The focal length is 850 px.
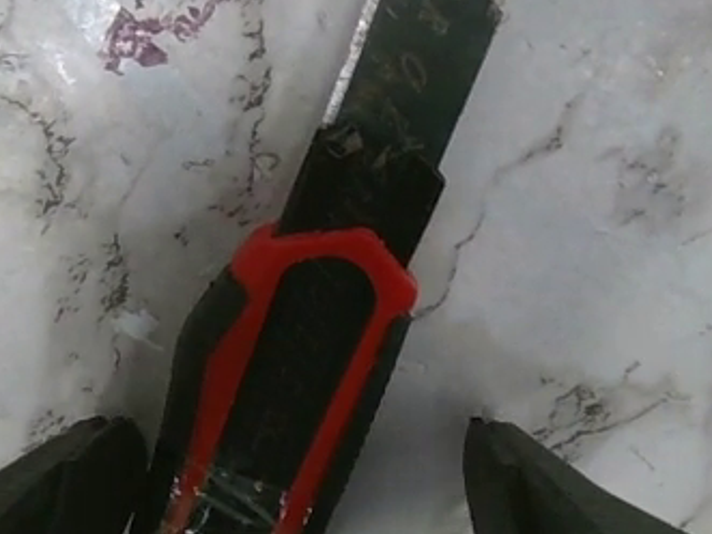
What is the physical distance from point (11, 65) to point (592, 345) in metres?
0.104

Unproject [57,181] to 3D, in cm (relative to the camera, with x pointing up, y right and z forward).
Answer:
(1.3, -4.7, 13.3)

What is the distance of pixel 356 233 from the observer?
0.397ft

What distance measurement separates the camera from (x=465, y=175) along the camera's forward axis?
0.443 feet

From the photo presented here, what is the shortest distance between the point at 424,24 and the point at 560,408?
0.072m

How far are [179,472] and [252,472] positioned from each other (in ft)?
0.039

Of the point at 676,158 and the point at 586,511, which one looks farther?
the point at 676,158

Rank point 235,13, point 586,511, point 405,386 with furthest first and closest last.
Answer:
1. point 405,386
2. point 235,13
3. point 586,511

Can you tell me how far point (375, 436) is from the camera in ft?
0.494

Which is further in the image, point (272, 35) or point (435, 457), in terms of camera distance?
point (435, 457)

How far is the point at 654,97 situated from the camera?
0.432 ft

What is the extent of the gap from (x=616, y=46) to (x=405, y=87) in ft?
0.116

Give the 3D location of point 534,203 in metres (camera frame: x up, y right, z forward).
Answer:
(0.010, 0.028, 0.137)

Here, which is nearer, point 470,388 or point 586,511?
point 586,511

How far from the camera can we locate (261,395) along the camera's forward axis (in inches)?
5.09

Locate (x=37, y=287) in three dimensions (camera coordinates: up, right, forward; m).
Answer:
(-0.003, -0.053, 0.139)

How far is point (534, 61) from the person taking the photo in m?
0.129

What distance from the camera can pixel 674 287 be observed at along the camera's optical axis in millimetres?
142

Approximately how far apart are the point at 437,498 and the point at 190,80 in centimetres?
8.6

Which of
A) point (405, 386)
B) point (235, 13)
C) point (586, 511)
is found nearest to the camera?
point (586, 511)

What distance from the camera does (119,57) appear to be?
12.7 cm

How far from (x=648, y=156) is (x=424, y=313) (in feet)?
0.142

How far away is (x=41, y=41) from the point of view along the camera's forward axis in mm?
126
